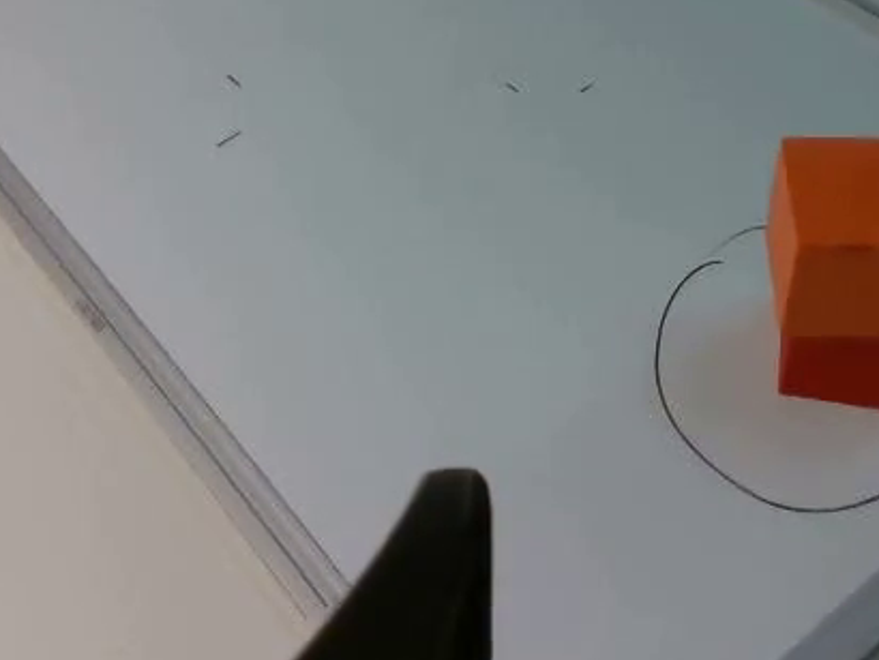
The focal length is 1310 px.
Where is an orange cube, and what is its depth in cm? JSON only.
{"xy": [858, 241], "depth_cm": 42.3}
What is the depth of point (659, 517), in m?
0.467
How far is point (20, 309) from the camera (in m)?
0.555
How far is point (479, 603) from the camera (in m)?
0.090
